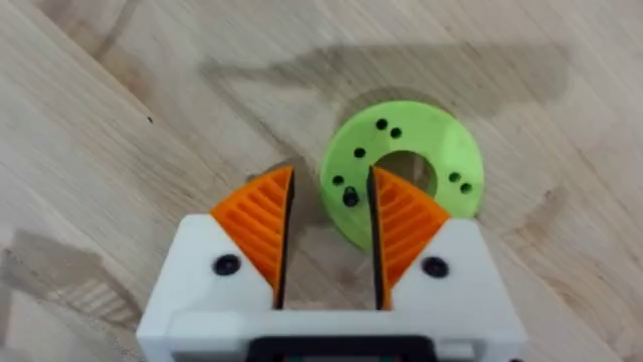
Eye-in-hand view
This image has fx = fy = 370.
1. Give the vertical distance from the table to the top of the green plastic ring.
37 mm
